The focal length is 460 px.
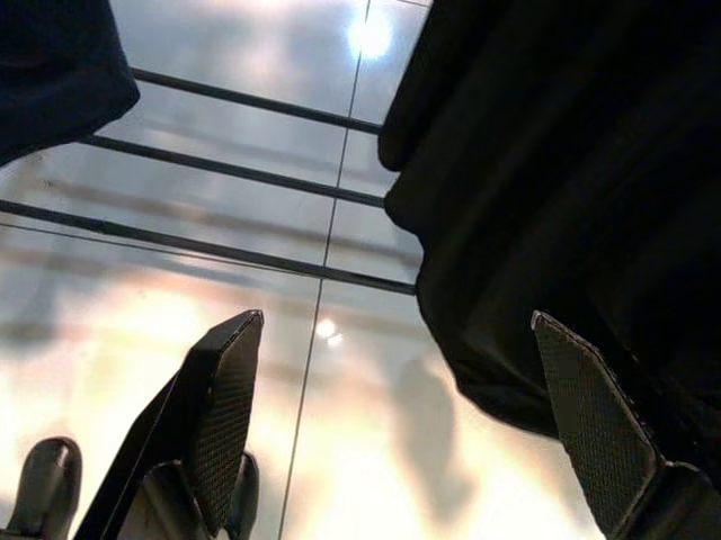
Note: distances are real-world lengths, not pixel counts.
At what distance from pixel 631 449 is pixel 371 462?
1.999 ft

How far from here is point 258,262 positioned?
669 mm

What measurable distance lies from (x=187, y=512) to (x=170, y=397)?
0.02m

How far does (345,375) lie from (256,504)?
20.2 centimetres

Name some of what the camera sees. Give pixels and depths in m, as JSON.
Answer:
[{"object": "tiled floor", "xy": [339, 451], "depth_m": 0.628}]

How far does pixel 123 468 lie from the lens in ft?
0.22

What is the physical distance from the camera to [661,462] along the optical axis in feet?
0.21

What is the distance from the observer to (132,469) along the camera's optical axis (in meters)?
0.07

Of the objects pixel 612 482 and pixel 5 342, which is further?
pixel 5 342

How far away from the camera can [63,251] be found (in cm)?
62.9

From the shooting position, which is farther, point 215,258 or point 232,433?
point 215,258

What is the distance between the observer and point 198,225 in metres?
0.67

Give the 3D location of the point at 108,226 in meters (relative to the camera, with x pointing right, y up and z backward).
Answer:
(-0.359, 0.055, -0.646)

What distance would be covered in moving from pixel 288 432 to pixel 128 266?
322 mm

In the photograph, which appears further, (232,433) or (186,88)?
(186,88)

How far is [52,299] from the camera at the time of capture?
0.61 metres

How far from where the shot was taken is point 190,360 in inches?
3.26

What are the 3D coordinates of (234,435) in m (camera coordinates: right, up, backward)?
(-0.024, -0.033, -0.087)
